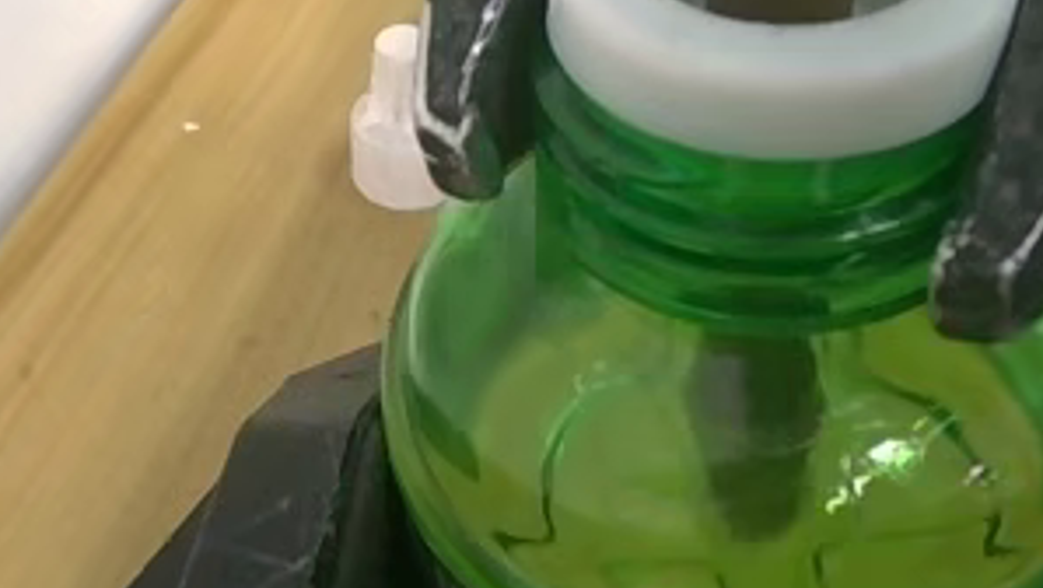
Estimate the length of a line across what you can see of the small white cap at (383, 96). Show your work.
Physical span ~ 4.3 cm
Edge pixels: (375, 35), (400, 208)
Span in the image = sqrt((400 - 375)**2 + (208 - 35)**2) = 175 px
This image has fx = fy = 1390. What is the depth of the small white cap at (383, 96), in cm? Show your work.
Distance = focal length * physical span / span in the image = 1390 * 4.3 / 175 = 34.2 cm
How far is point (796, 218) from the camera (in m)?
0.061
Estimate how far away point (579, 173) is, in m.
0.064
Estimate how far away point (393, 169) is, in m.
0.339
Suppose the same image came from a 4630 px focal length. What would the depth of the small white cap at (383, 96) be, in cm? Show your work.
Distance = focal length * physical span / span in the image = 4630 * 4.3 / 175 = 113.8 cm
